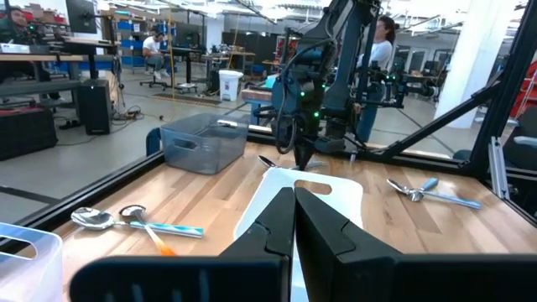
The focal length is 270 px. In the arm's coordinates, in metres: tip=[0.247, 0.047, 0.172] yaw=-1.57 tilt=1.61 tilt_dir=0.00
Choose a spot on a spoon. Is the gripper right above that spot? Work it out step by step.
Spoon: pixel (94, 219)
Going straight down, the gripper lands: below the picture
Gap right in the picture ~ -0.234 m
Gap up in the picture ~ 0.220 m
Picture right, in the arm's axes = (cos(yaw), sin(yaw)) = (cos(-1.57), sin(-1.57)) = (0.001, -1.000)
Picture up, in the arm's axes = (-sin(yaw), cos(yaw)) = (1.000, 0.001)
Move = gap right * picture right + gap up * picture up = -0.234 * (0.001, -1.000) + 0.220 * (1.000, 0.001) = (0.220, 0.234) m
Target = tip + move = (0.247, 0.047) + (0.220, 0.234) = (0.467, 0.281) m
Length of the move = sqrt(0.220**2 + 0.234**2) = 0.321 m
Lined up (within 0.02 m)? 0.321 >= 0.02, so no
